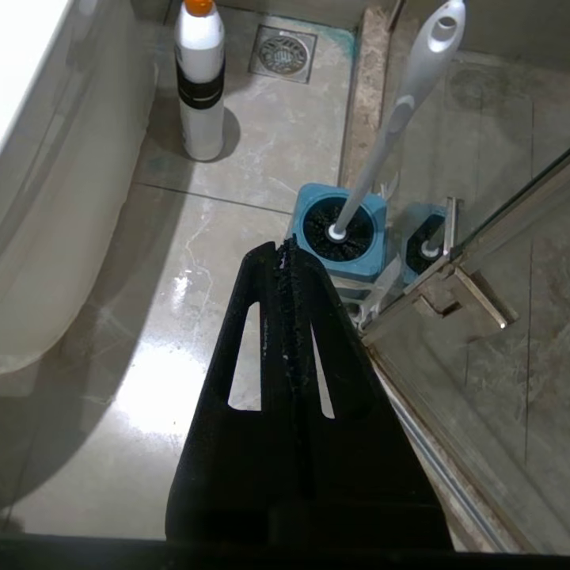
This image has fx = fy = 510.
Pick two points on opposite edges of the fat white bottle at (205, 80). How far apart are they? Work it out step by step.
Actual size ≈ 5.2 cm
Edge pixels: (177, 80), (223, 80)
Size in pixels = 223 - 177 = 46 px
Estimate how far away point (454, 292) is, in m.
0.375
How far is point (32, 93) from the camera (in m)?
0.319
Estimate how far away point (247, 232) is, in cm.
70.8
